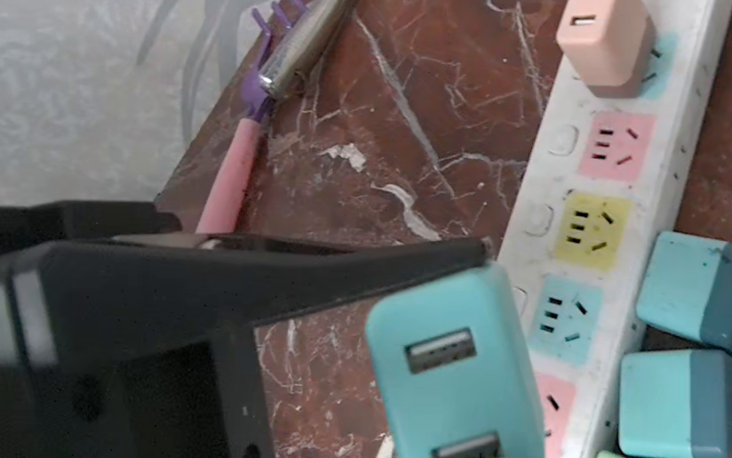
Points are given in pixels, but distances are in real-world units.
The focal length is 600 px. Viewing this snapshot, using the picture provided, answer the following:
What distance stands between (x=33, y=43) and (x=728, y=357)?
2.094ft

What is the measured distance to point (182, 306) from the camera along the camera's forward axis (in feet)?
0.410

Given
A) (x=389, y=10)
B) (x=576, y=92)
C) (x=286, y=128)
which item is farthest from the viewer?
(x=286, y=128)

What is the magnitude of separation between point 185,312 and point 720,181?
24.8 cm

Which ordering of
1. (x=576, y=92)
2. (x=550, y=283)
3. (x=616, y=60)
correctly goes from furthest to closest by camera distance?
(x=576, y=92) → (x=550, y=283) → (x=616, y=60)

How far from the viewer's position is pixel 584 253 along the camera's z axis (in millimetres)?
271

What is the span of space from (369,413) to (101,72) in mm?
459

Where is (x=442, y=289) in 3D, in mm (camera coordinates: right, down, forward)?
(14, 10, 108)

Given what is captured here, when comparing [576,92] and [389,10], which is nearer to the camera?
[576,92]

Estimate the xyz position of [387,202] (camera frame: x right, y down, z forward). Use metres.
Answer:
(0.019, -0.017, 0.425)

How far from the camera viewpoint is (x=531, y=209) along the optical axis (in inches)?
11.89

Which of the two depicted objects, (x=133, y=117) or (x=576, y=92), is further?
(x=133, y=117)

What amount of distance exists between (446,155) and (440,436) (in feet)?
1.005

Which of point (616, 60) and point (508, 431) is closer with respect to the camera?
point (508, 431)

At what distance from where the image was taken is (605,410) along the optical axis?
0.803 ft

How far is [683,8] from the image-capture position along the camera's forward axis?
272 millimetres

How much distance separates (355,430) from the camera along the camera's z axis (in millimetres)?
378

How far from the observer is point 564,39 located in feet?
0.859

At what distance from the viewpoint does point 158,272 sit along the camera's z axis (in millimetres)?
124

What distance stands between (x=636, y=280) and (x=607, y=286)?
1.4 cm

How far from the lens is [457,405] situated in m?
0.107

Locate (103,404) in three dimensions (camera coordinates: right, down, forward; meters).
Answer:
(-0.048, 0.032, 0.135)

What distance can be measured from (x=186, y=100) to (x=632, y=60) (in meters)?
0.550
